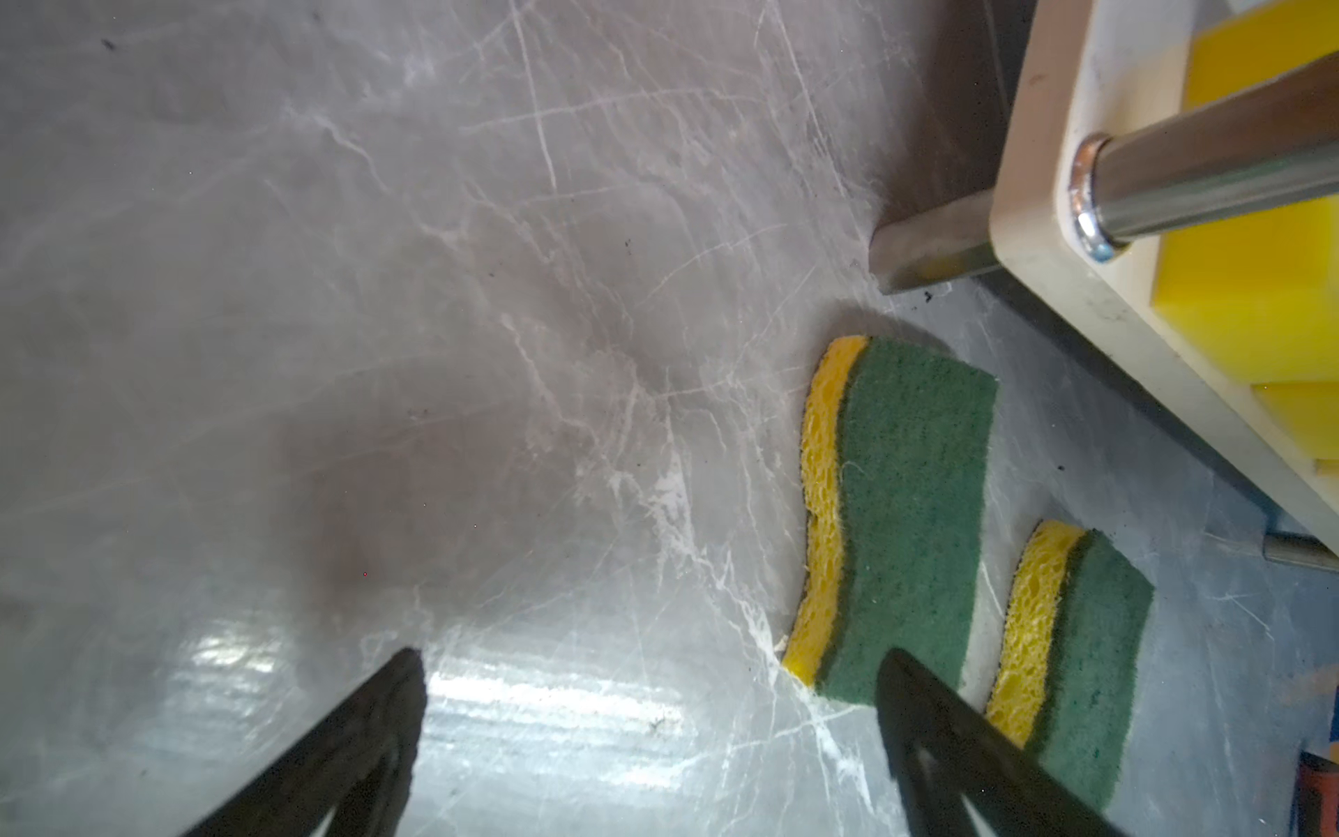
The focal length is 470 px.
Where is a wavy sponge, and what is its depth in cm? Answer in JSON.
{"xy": [899, 408], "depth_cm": 15.6}
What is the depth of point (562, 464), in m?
0.13
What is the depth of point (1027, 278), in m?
0.13
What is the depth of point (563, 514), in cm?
13.3
